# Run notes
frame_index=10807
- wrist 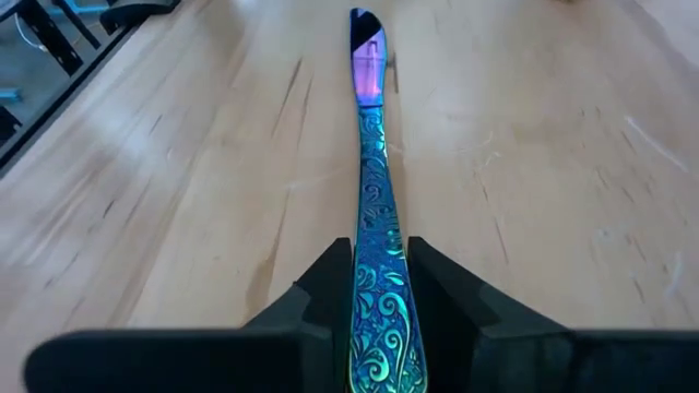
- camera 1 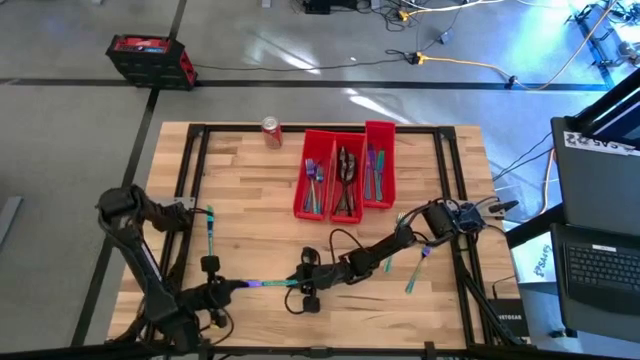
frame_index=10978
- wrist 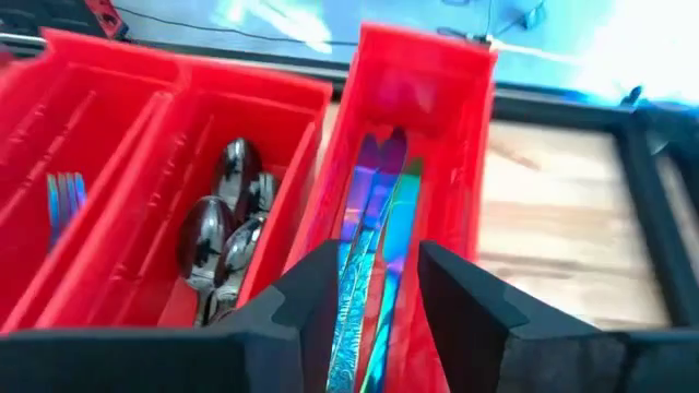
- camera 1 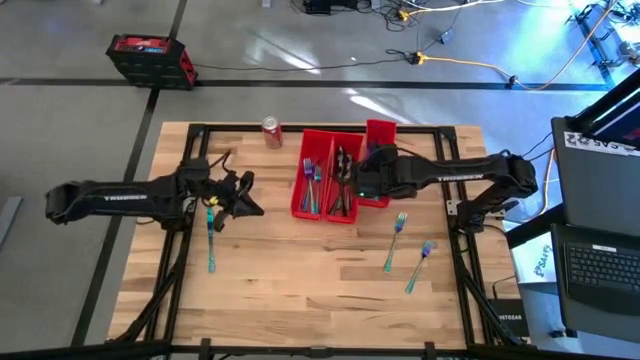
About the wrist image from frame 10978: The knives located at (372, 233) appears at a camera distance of 11.6 inches.
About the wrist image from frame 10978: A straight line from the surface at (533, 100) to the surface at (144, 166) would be 13.6 inches long.
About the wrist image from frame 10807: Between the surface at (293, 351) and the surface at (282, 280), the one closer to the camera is the surface at (293, 351).
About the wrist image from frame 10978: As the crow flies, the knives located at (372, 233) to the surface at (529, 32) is 84.3 inches.
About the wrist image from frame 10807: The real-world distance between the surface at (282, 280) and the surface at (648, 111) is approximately 5.0 inches.
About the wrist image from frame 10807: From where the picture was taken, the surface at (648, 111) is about 4.5 inches away.
